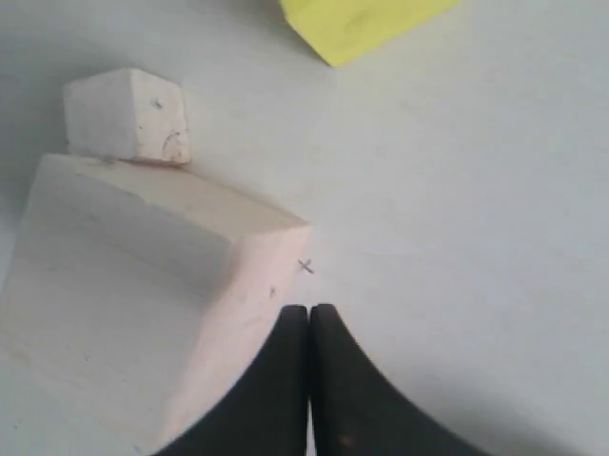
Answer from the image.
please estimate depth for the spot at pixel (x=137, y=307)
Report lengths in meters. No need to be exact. About 0.15 m.
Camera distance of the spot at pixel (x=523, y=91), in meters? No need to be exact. About 0.18 m.
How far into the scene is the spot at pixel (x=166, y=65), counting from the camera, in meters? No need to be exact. About 0.24 m.
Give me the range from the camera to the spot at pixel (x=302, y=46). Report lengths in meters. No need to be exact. About 0.21 m.
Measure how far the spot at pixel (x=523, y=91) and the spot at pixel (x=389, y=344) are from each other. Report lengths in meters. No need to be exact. About 0.12 m.
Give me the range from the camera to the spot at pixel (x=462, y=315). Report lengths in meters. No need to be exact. About 0.19 m.
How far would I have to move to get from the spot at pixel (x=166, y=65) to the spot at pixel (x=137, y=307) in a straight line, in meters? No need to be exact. About 0.14 m.
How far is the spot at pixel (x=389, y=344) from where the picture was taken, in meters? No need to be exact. About 0.20 m.
